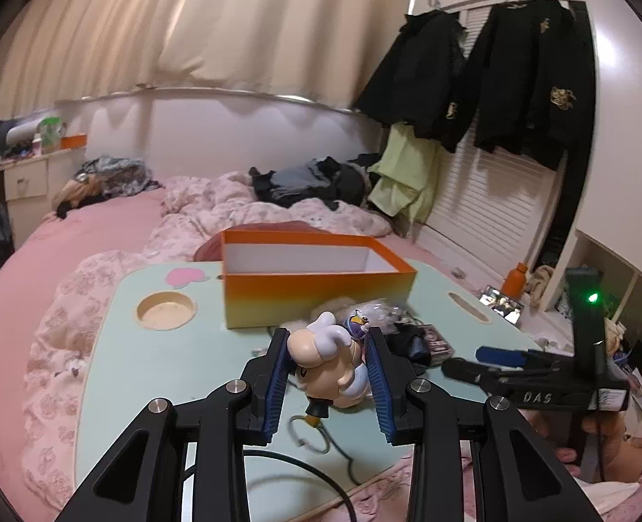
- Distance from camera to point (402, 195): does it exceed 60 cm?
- Yes.
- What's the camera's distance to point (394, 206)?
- 123.8 cm.
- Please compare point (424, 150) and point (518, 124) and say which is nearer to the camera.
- Point (518, 124).
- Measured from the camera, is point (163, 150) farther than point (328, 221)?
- Yes.
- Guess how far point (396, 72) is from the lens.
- 109.8 cm.
